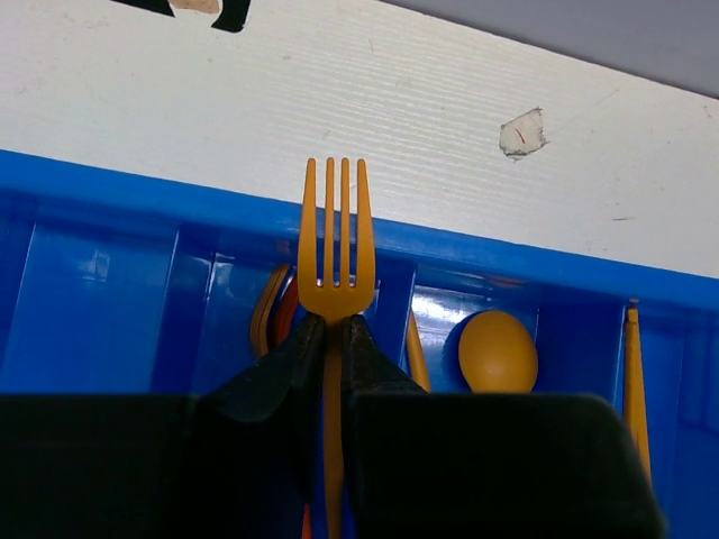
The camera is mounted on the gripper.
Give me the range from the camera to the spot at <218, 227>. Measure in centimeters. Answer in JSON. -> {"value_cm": 13.1}
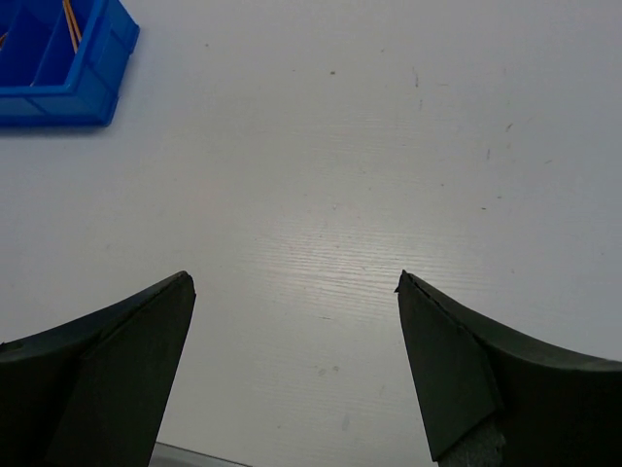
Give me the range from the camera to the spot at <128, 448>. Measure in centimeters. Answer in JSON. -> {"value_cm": 9.7}
